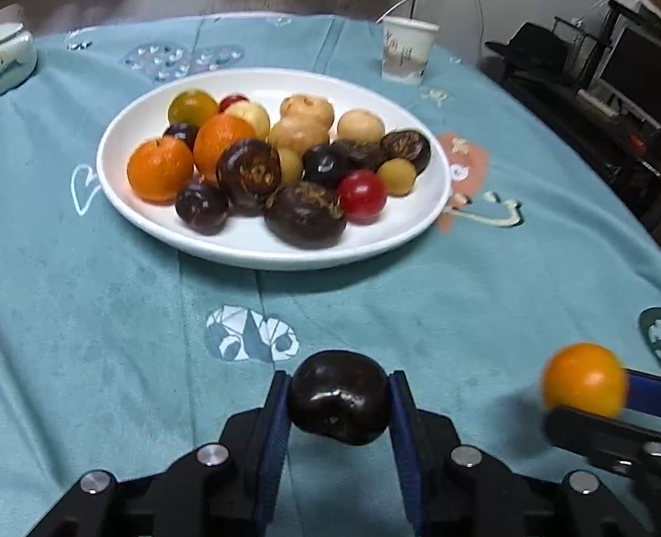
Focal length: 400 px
the paper cup at x=409, y=50 depth estimate	42.1 cm
depth at the dark brown fruit at x=338, y=406	10.6 cm
depth to the white oval plate at x=422, y=223	22.3 cm
pixel x=569, y=402/pixel x=144, y=250 farther from lens	Pixel x=144, y=250
